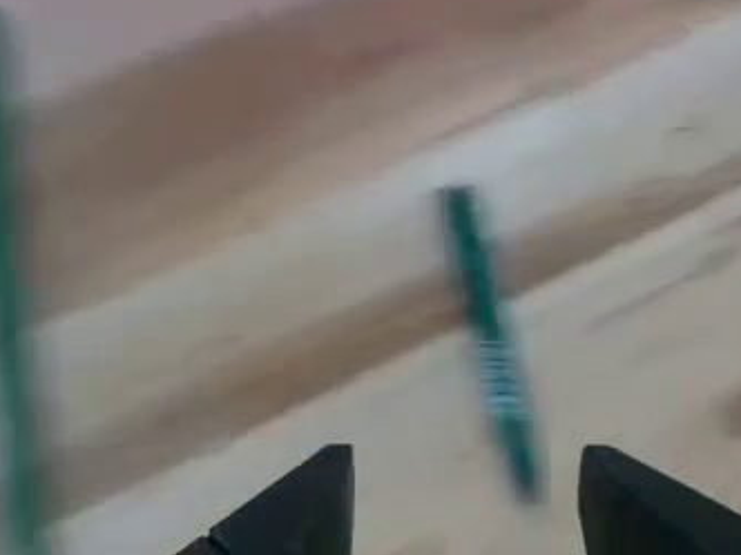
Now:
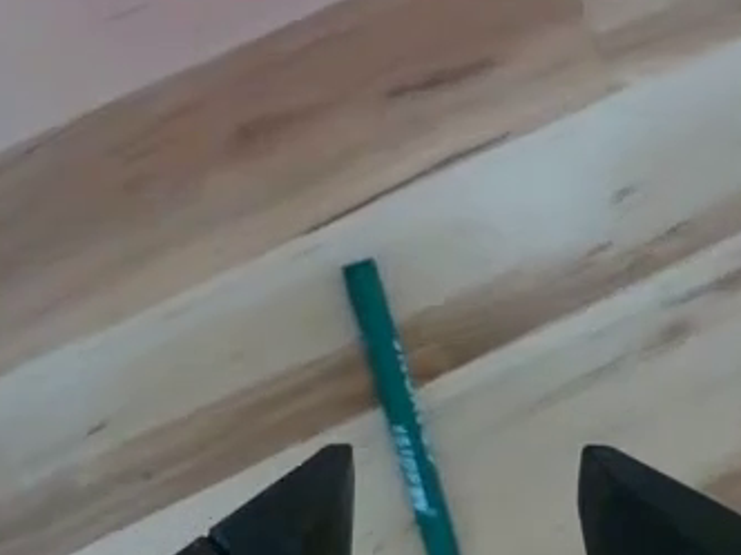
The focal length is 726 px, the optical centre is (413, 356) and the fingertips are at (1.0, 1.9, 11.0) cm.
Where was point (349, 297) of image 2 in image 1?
[450, 218]
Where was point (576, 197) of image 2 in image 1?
[641, 132]
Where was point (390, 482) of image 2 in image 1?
[479, 391]
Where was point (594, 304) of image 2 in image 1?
[653, 231]
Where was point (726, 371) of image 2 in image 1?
out of view
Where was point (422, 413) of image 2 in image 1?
[507, 326]
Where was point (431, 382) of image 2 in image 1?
[516, 298]
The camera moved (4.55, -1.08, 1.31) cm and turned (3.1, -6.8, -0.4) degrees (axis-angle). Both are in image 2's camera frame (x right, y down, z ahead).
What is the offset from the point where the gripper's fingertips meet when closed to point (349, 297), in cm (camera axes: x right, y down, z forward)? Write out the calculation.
Match in image 1: (450, 218)
Lens distortion: small
Without the rotation = (450, 218) rotated by (-3.1, 6.8, 0.4) degrees = (537, 257)
Shift in x = 537 − 349 = 188 px
Pixels from centre = 537 − 413 = 124 px
Depth = (focal length × move right − pixels from centre × move ahead) / shift = (726 × 4.55 − 124 × 1.31) / 188 = (3303.3 − 162.44) / 188 = 3140.86 / 188 = 16.7 cm
Right of the camera = (x − centre x) × depth / focal length = (349 − 413) × 16.7 / 726 = -1.5 cm
Down from the camera = (y − centre y) × depth / focal length = (297 − 356) × 16.7 / 726 = -1.4 cm
Offset = (right, down, depth) − fingertips = (-1.5, -1.4, 16.7) − (1.0, 1.9, 11.0) = (-2.5, -3.3, 5.7) cm
Between the fingers? no
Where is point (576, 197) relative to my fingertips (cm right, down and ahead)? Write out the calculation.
Match in image 1: (641, 132)
Lens distortion: small
Without the rotation = (641, 132) rotated by (-3.1, 6.8, 0.4) degrees = (737, 167)
Shift in x = 737 − 576 = 161 px
Pixels from centre = 737 − 413 = 324 px
Depth = (focal length × move right − pixels from centre × move ahead) / shift = (726 × 4.55 − 324 × 1.31) / 161 = (3303.3 − 424.44) / 161 = 2878.86 / 161 = 17.9 cm
Right of the camera = (x − centre x) × depth / focal length = (576 − 413) × 17.9 / 726 = 4.0 cm
Down from the camera = (y − centre y) × depth / focal length = (197 − 356) × 17.9 / 726 = -3.9 cm
Offset = (right, down, depth) − fingertips = (4.0, -3.9, 17.9) − (1.0, 1.9, 11.0) = (3.0, -5.8, 6.9) cm
Between the fingers? no
